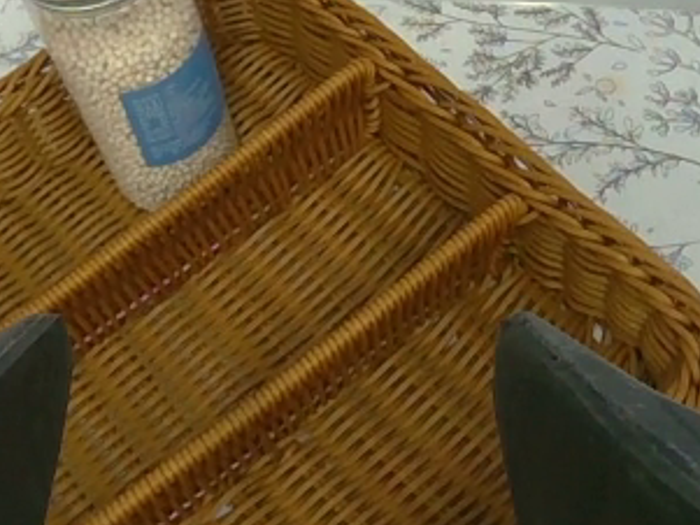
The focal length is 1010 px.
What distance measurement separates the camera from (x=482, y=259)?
1.310 feet

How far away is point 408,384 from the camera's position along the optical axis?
408 millimetres

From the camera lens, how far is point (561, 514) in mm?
115

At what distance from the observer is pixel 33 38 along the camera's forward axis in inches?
20.58

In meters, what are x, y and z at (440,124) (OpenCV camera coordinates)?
(0.036, -0.056, 0.405)

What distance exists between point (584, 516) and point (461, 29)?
0.421m

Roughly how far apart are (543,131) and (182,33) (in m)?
0.185

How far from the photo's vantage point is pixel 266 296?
1.413ft

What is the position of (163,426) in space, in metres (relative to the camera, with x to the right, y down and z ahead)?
(-0.076, 0.066, 0.406)

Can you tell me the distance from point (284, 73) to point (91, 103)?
0.418ft

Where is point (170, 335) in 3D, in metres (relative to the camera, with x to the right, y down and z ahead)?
(-0.076, 0.031, 0.424)

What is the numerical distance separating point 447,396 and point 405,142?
112mm

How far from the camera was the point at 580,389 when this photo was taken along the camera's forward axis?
0.362ft

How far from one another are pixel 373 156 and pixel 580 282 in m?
0.113

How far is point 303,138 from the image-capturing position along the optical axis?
419mm

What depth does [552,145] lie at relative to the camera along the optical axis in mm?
465

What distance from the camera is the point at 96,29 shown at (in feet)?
1.105
